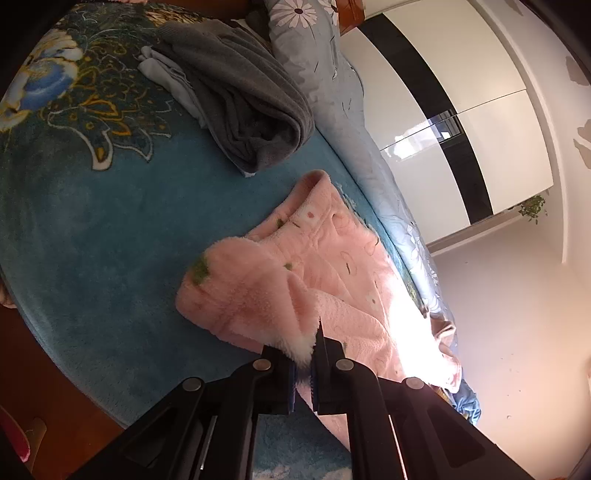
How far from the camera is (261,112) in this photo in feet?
0.624

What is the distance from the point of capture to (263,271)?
10.9 centimetres

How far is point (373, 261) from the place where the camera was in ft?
1.314

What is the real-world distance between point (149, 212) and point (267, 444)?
0.193 m

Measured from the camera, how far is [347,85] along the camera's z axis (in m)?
0.785

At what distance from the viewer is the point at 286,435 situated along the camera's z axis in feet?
0.482

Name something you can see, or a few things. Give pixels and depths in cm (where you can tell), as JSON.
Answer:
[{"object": "blue bedspread", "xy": [92, 229]}, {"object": "pink fleece garment", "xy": [332, 273], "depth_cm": 25.7}, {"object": "daisy-print quilt", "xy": [325, 81], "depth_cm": 59.5}]

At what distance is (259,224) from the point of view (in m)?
0.220

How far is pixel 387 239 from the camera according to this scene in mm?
676

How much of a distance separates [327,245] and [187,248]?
0.563ft

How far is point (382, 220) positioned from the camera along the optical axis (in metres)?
0.676

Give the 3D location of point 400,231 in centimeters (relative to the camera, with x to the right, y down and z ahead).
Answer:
(33.6, -9.4, 69.3)

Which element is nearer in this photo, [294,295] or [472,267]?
[294,295]

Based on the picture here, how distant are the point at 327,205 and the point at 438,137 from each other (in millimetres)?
1858

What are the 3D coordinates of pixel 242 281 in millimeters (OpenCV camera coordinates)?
(-27, 10, 105)

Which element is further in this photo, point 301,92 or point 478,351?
point 478,351

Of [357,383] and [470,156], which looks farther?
[470,156]

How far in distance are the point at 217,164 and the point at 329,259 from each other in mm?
164
